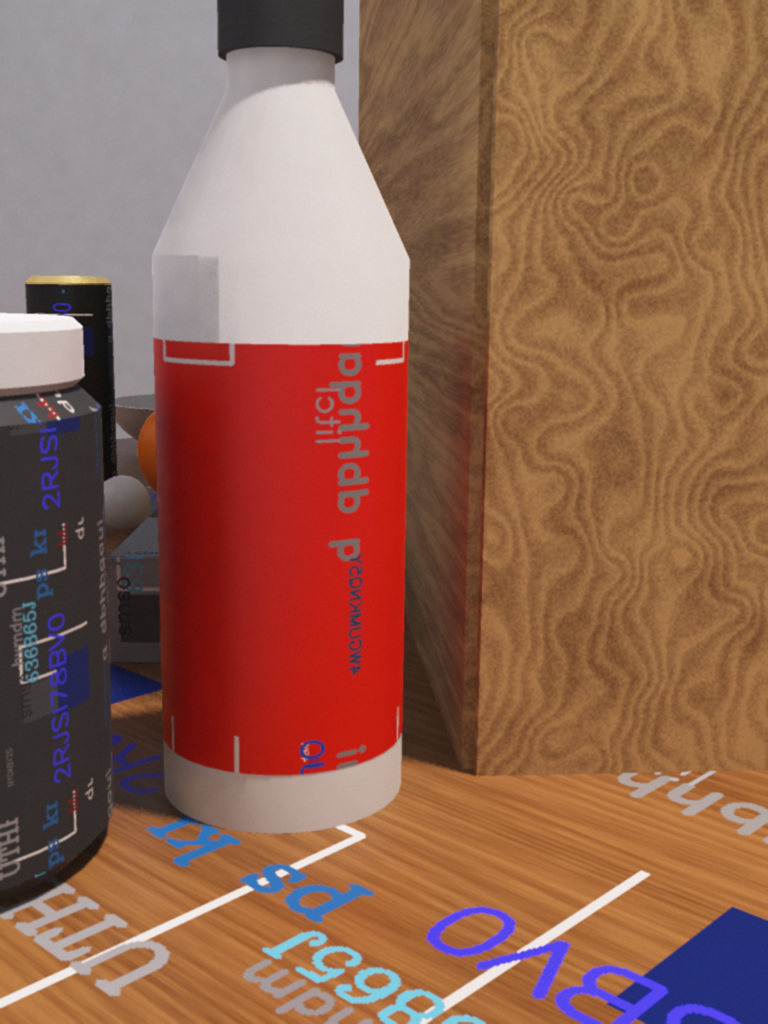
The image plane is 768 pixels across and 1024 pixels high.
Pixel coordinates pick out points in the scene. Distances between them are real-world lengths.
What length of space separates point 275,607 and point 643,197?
137 millimetres

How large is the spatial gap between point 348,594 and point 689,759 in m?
0.114

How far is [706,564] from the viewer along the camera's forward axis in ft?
1.038

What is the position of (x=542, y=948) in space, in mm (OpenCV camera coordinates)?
(32, 88, 239)

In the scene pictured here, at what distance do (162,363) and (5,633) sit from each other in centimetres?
7.7

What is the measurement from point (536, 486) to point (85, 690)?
125 mm

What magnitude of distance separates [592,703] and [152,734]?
12.9cm

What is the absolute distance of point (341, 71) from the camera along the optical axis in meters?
3.954

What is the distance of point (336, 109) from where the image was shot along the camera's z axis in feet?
0.916

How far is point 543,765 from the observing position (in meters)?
0.324

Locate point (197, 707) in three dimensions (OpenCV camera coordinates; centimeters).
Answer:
(-4.5, 4.8, 28.8)

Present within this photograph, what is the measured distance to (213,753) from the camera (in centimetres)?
28.7

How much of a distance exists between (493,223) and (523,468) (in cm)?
6.2

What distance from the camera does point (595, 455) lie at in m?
0.308

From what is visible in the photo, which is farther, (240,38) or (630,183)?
(630,183)

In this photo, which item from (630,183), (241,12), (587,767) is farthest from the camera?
(587,767)

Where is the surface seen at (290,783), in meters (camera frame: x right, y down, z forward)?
(-0.023, 0.065, 0.285)

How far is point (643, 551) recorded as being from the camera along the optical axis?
12.37 inches

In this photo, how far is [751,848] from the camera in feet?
0.928

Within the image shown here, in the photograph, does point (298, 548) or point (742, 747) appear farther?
point (742, 747)

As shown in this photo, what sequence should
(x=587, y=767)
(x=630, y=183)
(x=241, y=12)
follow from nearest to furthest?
(x=241, y=12) < (x=630, y=183) < (x=587, y=767)

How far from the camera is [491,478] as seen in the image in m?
0.307
